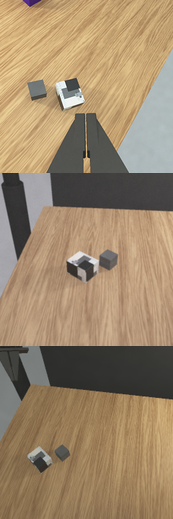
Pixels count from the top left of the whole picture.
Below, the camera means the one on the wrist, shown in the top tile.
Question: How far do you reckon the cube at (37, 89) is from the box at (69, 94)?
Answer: About 71 millimeters

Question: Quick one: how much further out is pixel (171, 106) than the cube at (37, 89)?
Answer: About 1181 millimeters

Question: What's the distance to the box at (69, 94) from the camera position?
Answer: About 353 millimeters

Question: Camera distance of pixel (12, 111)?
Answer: About 349 millimeters

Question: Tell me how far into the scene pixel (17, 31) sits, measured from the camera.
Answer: About 410 millimeters

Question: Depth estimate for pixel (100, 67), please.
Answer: About 444 millimeters

